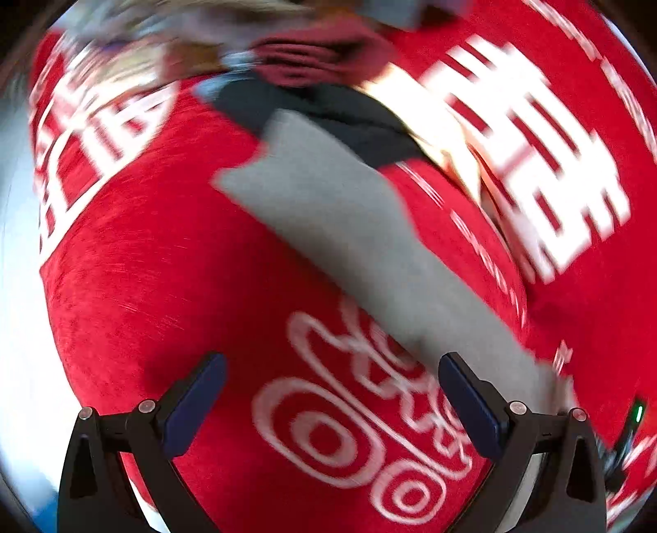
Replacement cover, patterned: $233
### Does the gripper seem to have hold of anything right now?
No, its jaws look open

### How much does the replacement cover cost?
The replacement cover costs $233.

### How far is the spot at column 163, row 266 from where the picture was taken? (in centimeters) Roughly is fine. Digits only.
11

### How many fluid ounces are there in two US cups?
16 fluid ounces

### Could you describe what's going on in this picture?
An open gripper with two dark fingers faces a bright red fabric surface decorated with white patterns. Several pieces of cloth in different colours are heaped across it, with a long grey one stretching towards the gripper.

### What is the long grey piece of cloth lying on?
It is lying on the red fabric with white patterns.

